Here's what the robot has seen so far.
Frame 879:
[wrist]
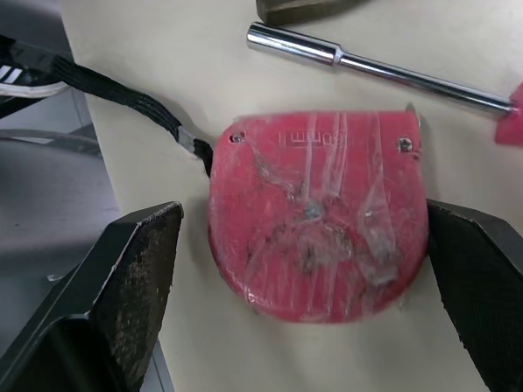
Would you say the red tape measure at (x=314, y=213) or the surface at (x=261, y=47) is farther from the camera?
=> surface at (x=261, y=47)
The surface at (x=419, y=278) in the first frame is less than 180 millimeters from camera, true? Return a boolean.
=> True
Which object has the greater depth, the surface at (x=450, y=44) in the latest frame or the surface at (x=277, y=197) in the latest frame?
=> surface at (x=450, y=44) in the latest frame
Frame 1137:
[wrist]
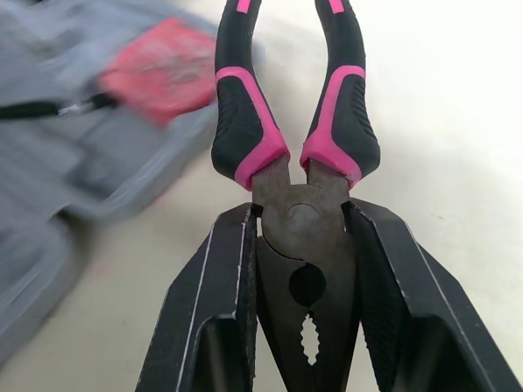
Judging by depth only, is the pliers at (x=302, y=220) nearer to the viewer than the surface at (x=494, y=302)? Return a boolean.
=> True
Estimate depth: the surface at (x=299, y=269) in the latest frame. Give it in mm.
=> 80
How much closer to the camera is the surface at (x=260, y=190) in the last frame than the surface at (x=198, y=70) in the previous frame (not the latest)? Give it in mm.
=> 30
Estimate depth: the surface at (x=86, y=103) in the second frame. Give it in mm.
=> 175
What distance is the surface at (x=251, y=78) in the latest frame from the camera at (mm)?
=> 107
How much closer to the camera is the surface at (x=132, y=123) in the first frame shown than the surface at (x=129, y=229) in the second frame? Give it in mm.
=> 29
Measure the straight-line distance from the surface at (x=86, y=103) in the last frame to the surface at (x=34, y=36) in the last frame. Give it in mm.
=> 69
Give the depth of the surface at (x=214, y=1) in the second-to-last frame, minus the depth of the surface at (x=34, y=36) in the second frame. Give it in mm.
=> -72
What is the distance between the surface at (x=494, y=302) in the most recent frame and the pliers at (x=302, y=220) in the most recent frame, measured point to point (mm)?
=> 103
